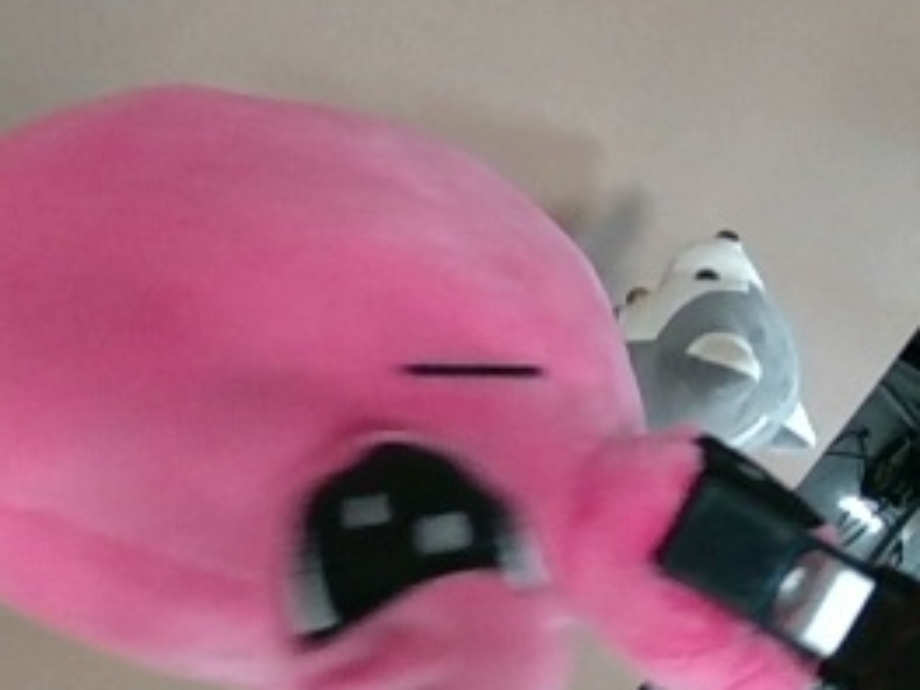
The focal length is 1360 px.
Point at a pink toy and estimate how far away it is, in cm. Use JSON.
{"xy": [246, 387], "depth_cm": 29.8}
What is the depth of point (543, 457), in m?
0.308
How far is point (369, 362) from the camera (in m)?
0.302
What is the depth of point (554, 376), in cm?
31.5
